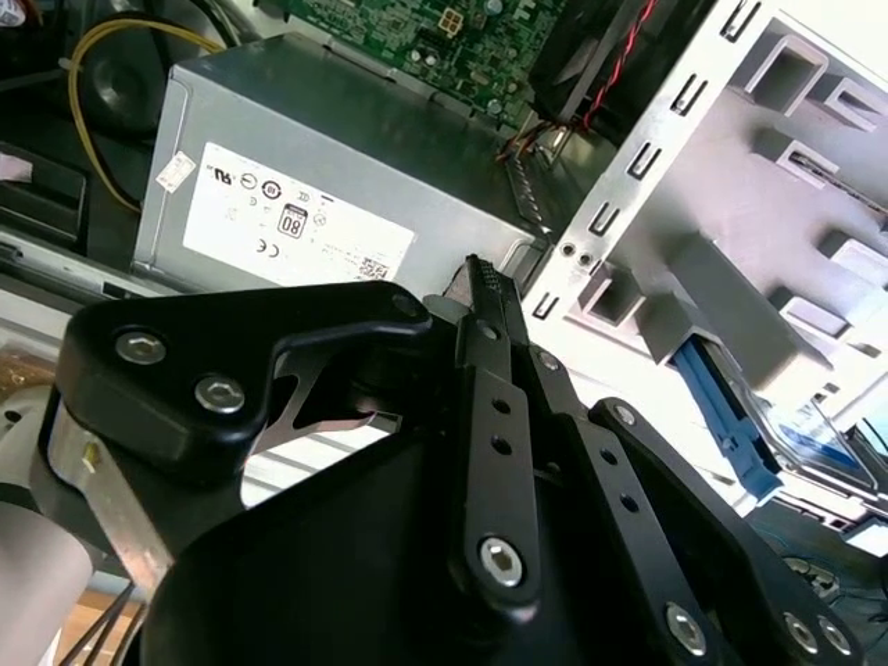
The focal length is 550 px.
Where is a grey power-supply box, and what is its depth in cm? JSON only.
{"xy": [303, 169], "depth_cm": 19.0}
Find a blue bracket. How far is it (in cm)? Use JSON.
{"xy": [736, 433], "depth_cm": 29.3}
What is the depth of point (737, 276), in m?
0.308
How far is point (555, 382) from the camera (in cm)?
11.7
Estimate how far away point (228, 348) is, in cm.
8.3
